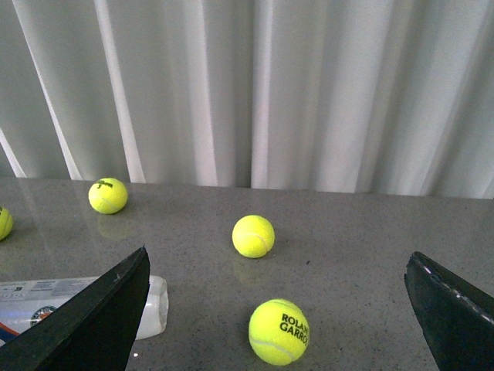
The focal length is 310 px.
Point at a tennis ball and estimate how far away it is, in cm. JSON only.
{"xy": [279, 325], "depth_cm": 32.4}
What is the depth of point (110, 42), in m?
0.539
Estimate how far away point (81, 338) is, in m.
0.066
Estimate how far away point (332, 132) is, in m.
0.638
